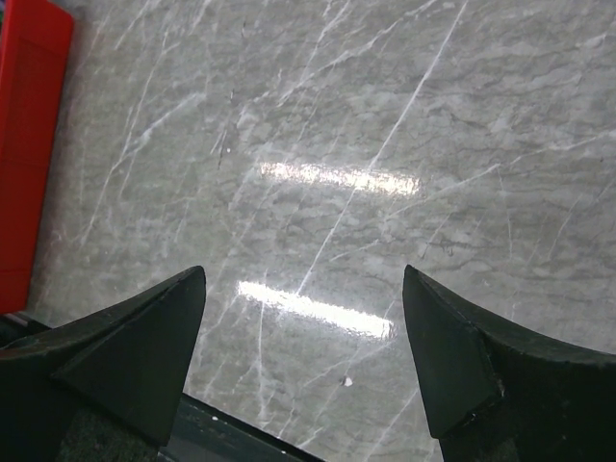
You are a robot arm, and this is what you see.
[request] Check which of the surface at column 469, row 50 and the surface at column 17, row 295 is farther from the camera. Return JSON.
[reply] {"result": "surface at column 17, row 295"}
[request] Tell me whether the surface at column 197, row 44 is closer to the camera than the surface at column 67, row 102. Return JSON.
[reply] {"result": true}
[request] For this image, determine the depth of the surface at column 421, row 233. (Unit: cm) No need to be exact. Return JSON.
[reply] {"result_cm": 30}
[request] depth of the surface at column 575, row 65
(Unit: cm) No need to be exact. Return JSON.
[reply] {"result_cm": 26}
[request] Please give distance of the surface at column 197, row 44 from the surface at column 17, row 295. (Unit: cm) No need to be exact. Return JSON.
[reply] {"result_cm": 41}
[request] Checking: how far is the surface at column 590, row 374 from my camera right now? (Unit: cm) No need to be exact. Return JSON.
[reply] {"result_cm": 5}
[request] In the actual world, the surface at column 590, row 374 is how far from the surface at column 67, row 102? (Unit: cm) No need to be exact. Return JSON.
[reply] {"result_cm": 61}
